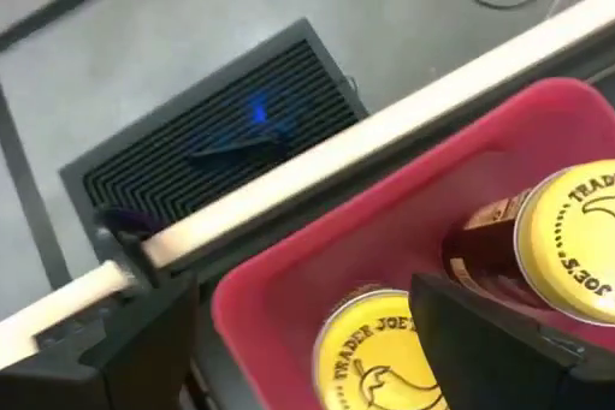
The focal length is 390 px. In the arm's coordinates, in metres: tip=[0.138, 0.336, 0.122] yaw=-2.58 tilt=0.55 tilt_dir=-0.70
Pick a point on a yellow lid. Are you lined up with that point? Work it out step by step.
Yellow lid: at (584, 229)
Spot straight below the gripper: (327, 287)
Offset right in the picture ≈ 0.080 m
Offset up in the picture ≈ 0.016 m
Picture right, in the arm's axes = (cos(yaw), sin(yaw)) = (cos(-2.58), sin(-2.58)) = (-0.846, -0.533)
Picture up, in the arm's axes = (-sin(yaw), cos(yaw)) = (0.533, -0.846)
Move = offset right × picture right + offset up × picture up = 0.080 × (-0.846, -0.533) + 0.016 × (0.533, -0.846) = (-0.059, -0.056) m
New position = tip + move = (0.138, 0.336) + (-0.059, -0.056) = (0.079, 0.280) m
Distance to move = √((-0.059)² + (-0.056)²) = 0.081 m
Lined up (within 0.02 m)? 0.081 ≥ 0.02, so no
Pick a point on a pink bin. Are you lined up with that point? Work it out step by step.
Pink bin: at (554, 130)
Spot straight below the gripper: (327, 287)
Offset right in the picture ≈ 0.110 m
Offset up in the picture ≈ 0.072 m
Picture right, in the arm's axes = (cos(yaw), sin(yaw)) = (cos(-2.58), sin(-2.58)) = (-0.846, -0.533)
Picture up, in the arm's axes = (-sin(yaw), cos(yaw)) = (0.533, -0.846)
Move = offset right × picture right + offset up × picture up = 0.110 × (-0.846, -0.533) + 0.072 × (0.533, -0.846) = (-0.055, -0.120) m
New position = tip + move = (0.138, 0.336) + (-0.055, -0.120) = (0.083, 0.216) m
Distance to move = √((-0.055)² + (-0.120)²) = 0.132 m
Lined up (within 0.02 m)? 0.132 ≥ 0.02, so no
